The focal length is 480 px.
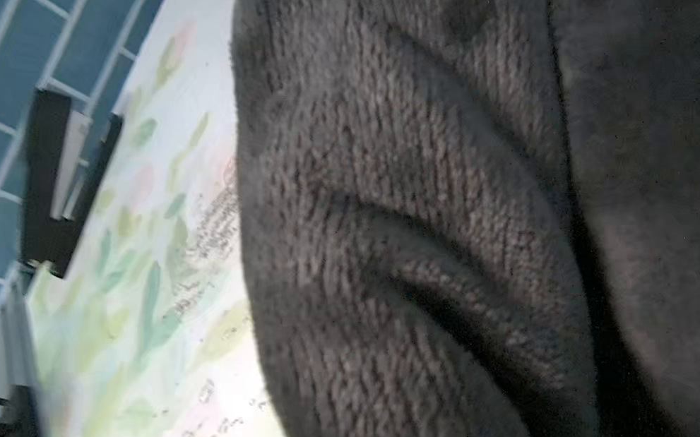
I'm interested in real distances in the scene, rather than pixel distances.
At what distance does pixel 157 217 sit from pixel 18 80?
0.31 metres

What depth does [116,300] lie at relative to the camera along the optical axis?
1.338 feet

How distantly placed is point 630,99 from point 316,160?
0.06 metres

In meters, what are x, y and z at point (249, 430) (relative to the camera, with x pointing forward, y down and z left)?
(0.223, 0.091, 0.045)

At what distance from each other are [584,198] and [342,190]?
0.141 ft

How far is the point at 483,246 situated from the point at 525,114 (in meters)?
0.03

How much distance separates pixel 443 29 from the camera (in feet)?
0.29

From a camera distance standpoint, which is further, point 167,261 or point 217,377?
point 167,261

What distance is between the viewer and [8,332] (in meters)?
0.61

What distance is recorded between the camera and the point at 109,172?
0.54 metres

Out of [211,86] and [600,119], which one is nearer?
[600,119]

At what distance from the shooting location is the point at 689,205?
69 mm

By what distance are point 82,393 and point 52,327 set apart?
0.434 feet

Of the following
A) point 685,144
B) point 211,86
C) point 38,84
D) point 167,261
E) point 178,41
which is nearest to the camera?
point 685,144

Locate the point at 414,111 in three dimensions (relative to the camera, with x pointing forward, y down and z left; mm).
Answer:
(81, -16, -11)

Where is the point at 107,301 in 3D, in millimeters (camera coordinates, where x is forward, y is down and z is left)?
(423, 65, 181)

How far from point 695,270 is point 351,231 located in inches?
2.13

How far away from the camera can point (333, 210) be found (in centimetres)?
7.9

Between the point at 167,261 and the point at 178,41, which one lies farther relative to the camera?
the point at 178,41

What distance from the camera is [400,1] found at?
0.09 metres

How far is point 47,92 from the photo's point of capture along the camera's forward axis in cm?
54.0

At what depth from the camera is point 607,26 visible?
0.304ft

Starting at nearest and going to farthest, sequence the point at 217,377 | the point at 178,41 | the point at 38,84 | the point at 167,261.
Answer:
the point at 217,377 < the point at 167,261 < the point at 178,41 < the point at 38,84
